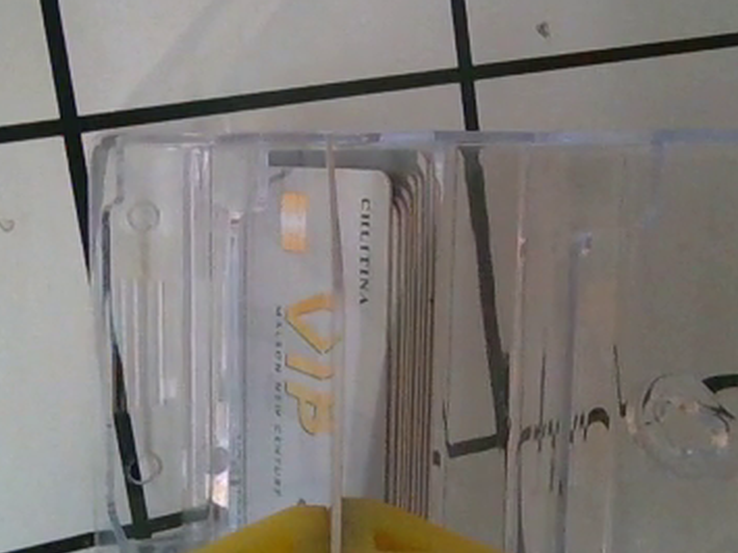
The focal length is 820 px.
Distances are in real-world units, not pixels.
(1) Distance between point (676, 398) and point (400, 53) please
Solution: Somewhere around 5.0 in.
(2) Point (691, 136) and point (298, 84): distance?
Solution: ~4.5 in
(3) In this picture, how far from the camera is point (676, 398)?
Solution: I'd say 9.6 in.
